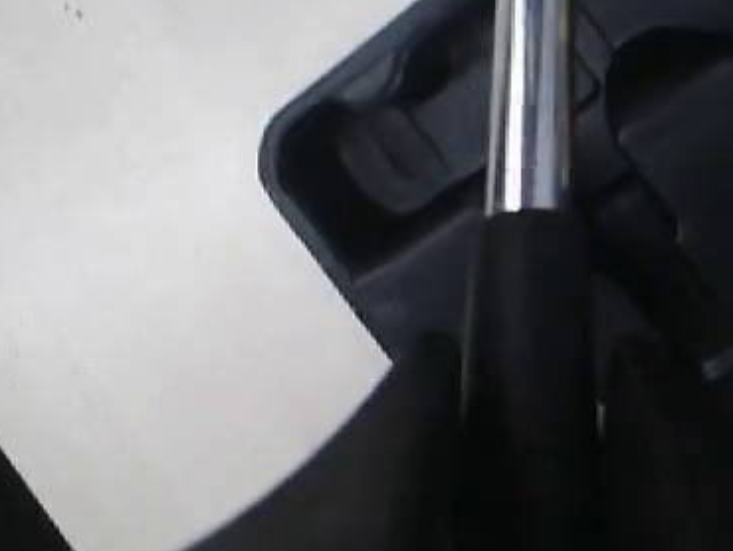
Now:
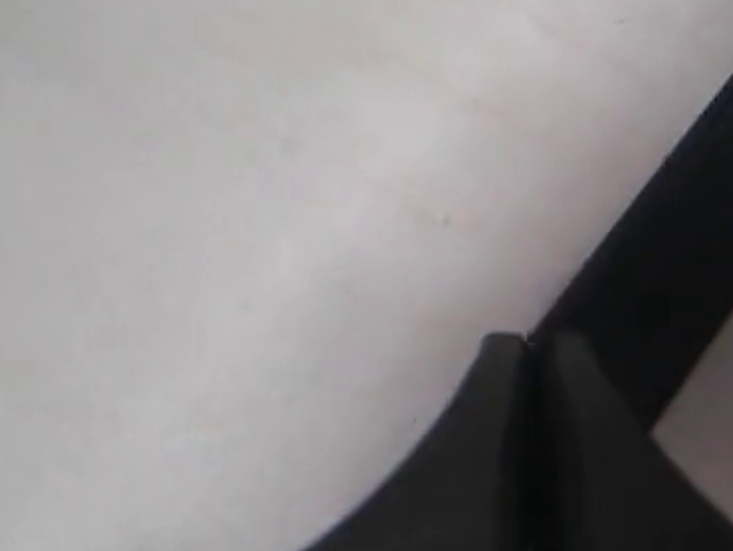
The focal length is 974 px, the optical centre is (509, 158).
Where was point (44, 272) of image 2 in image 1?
out of view
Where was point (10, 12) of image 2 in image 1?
out of view
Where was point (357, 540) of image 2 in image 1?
on the gripper
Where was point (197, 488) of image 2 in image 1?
out of view
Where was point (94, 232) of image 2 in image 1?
out of view
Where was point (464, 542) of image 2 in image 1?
on the gripper
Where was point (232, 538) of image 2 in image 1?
out of view
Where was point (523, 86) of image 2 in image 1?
out of view
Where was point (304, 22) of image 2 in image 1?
out of view
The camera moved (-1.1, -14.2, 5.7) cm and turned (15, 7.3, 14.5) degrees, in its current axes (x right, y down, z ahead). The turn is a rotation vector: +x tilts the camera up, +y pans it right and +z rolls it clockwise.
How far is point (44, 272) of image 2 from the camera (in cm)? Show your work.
Same point in image 1: out of view, so can't triangulate
Depth by eye: about 16.8 cm
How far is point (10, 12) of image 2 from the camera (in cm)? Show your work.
Same point in image 1: out of view, so can't triangulate
Depth by eye: about 17.0 cm
